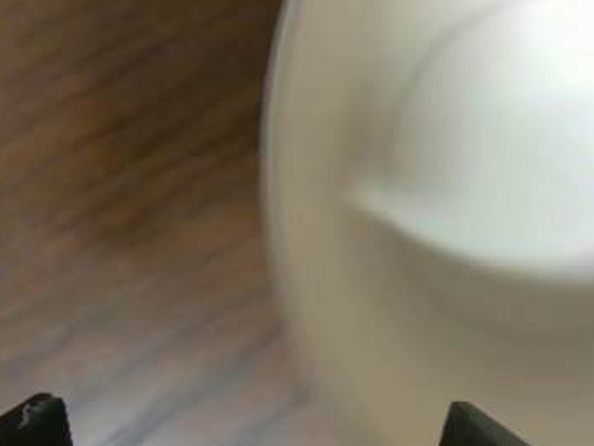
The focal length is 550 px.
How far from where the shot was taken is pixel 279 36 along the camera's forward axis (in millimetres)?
146

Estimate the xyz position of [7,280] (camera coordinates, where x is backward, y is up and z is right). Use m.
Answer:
(-0.139, -0.015, -0.076)

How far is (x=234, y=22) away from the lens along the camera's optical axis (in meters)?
0.144

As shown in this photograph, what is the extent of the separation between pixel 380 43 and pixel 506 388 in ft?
0.331

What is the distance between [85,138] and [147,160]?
0.66 inches

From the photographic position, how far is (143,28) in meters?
0.140

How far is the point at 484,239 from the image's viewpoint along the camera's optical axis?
158 mm

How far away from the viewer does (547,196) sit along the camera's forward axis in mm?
160

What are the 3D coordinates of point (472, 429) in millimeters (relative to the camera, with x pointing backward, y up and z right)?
(-80, -30, 25)

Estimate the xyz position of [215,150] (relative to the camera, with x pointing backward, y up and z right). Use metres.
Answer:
(-0.145, 0.019, -0.022)

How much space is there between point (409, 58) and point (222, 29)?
5.0 centimetres

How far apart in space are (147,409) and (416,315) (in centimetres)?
7.8

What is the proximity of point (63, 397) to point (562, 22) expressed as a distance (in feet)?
0.551

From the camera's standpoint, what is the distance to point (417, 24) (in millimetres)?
151

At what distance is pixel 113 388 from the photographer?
0.145 metres

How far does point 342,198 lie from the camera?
0.493 ft

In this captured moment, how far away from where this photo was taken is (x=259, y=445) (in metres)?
0.152

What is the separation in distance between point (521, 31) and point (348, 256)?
0.249ft
